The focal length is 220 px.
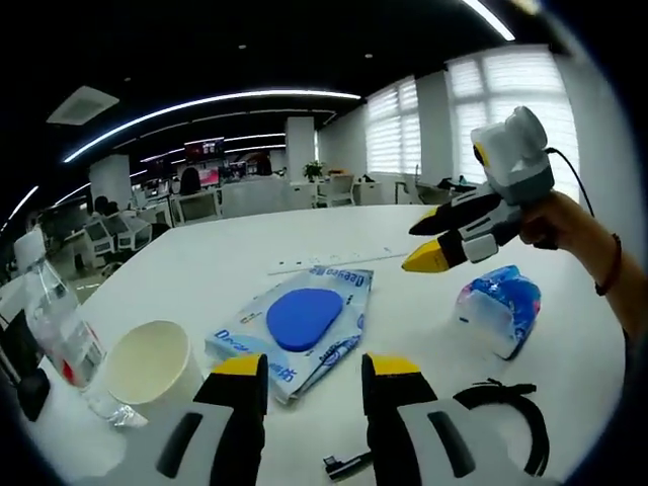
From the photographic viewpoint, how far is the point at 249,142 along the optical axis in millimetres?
5227

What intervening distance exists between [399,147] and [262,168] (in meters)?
2.46

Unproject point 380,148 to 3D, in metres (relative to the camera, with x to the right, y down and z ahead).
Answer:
(1.213, -2.232, 3.895)

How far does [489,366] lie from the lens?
15.1cm

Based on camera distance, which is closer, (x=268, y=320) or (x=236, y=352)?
(x=236, y=352)

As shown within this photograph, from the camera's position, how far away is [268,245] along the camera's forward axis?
0.52 meters

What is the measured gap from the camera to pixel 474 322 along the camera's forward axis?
19.8cm

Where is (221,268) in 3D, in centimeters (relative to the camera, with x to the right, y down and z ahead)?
(-20.1, 2.4, 39.9)

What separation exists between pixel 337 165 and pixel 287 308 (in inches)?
235.19

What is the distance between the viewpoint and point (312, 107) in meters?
4.72

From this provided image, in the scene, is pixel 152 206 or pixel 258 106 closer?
pixel 152 206

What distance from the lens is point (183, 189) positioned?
5.871ft

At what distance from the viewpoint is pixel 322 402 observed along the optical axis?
14.8 cm

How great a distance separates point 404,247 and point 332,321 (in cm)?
31.3

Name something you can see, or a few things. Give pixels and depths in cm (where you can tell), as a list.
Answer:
- white power strip [326,260]
- paper cup [151,361]: 10.8 cm
- coiled black cable [506,425]
- water bottle [56,325]
- blue tissue pack [504,306]
- flat wet-wipe pack [304,319]: 23.2 cm

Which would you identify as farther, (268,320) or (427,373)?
(268,320)

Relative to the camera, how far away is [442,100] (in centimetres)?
203.3

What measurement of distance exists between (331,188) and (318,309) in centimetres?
297.0
